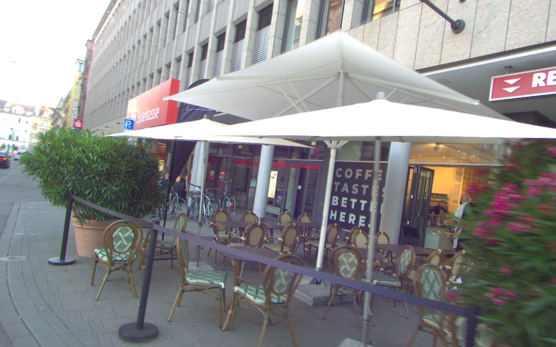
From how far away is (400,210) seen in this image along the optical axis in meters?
7.16

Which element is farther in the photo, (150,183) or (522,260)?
(150,183)

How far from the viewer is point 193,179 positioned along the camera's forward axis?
15.8 m

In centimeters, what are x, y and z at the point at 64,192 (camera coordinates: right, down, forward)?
(-309, 27, 511)

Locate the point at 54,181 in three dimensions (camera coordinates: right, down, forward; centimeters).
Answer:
(-322, 11, 508)

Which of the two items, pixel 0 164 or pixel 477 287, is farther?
pixel 0 164

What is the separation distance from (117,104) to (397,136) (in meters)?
34.6

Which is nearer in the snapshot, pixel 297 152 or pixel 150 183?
pixel 150 183

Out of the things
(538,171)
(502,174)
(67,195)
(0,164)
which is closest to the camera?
(538,171)

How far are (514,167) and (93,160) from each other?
5100 millimetres

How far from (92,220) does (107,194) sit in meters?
0.67

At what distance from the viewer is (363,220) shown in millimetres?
11669

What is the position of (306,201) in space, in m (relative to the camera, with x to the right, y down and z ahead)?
(1.88, 1.80, 23.40)

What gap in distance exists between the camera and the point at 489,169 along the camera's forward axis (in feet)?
7.05

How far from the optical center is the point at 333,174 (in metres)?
5.27

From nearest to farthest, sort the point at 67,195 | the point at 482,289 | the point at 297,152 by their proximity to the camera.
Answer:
the point at 67,195 → the point at 482,289 → the point at 297,152

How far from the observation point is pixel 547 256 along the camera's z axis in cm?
149

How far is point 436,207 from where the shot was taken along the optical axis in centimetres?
1311

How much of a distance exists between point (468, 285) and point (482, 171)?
6017 mm

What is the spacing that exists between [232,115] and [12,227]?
517 centimetres

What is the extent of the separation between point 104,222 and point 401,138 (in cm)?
489

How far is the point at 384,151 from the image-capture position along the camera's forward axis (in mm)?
2067

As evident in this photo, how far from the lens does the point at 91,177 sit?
512cm
